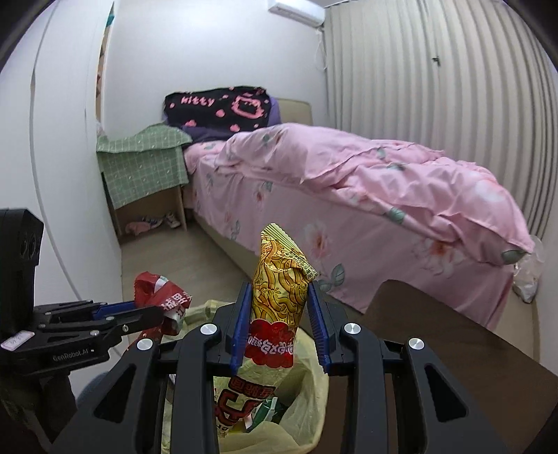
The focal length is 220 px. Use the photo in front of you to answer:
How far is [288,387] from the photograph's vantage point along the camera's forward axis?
224 mm

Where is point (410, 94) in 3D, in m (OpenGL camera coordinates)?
(1.303, 1.395, -1.508)

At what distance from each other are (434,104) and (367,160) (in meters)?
1.780

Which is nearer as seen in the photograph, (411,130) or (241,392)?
(241,392)

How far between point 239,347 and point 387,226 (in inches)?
15.94

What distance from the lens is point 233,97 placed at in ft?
5.362

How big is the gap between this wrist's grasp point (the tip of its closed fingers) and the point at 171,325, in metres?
0.109

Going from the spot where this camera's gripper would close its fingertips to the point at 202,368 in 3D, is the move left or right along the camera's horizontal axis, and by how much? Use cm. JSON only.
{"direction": "left", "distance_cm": 2.6}

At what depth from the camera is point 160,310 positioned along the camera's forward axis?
15.2 cm

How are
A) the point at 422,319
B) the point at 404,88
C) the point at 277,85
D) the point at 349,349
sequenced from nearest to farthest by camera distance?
the point at 349,349, the point at 422,319, the point at 404,88, the point at 277,85

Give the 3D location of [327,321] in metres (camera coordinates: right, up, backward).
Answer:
(0.020, -0.036, -0.083)

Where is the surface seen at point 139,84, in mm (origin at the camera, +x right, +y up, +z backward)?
(-1166, 1245, -1172)

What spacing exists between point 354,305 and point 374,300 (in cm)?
24.0

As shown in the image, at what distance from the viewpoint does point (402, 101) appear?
5.299 ft

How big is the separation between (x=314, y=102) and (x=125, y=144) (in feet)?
7.052

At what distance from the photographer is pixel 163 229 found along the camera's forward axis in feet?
5.355

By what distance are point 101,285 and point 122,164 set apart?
2.854 ft

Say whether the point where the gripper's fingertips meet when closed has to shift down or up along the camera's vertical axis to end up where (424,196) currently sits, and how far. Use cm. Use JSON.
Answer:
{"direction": "up", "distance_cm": 10.9}

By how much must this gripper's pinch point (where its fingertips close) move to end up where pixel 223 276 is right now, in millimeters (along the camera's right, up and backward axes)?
(-309, -187, -1001)

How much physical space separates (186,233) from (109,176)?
0.749 metres

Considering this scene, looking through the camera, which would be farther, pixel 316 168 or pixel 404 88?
pixel 404 88

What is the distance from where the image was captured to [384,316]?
25.9 cm

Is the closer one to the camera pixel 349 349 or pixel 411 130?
pixel 349 349

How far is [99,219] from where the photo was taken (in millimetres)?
857

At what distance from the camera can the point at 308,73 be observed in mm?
2065

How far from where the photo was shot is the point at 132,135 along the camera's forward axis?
4.347ft

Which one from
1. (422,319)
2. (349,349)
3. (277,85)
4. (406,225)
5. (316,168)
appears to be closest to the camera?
(349,349)
